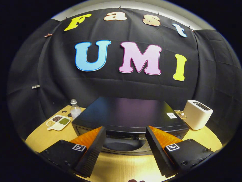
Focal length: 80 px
range to the spot at [85, 56]	0.609 meters.
camera depth of the black toaster oven located at [128, 113]	0.240 meters.
camera-to-white divided dish located at [58, 122] distance	0.363 meters.
depth of the spot at [161, 69]	0.653 meters.
